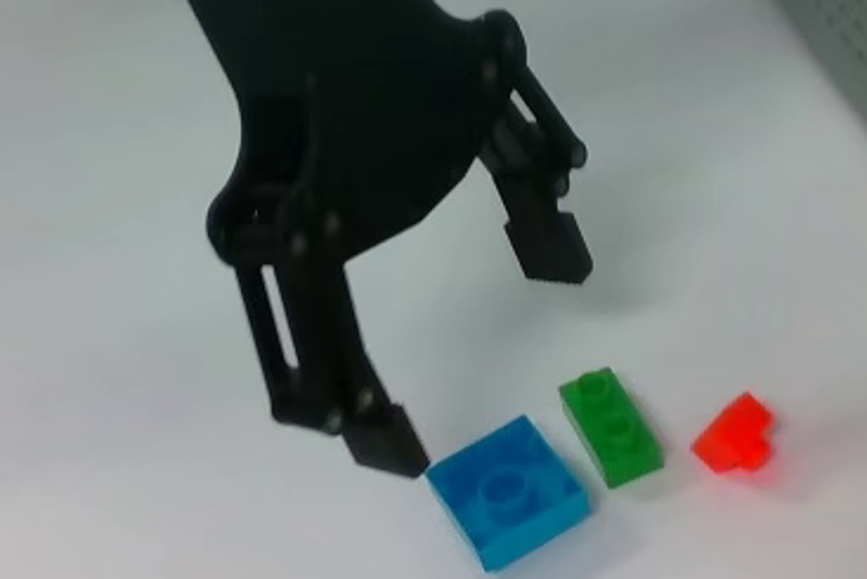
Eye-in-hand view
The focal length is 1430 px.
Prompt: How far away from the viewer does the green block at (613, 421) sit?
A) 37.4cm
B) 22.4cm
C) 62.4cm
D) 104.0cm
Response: A)

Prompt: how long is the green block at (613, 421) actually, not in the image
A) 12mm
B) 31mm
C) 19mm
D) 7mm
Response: B)

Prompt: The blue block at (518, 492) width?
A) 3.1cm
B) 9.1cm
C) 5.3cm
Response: A)

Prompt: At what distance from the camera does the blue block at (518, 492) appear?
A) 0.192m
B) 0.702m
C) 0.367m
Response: C)

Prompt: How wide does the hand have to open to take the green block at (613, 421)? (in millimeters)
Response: 18mm

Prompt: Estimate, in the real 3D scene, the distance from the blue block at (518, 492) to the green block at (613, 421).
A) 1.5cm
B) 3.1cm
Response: B)

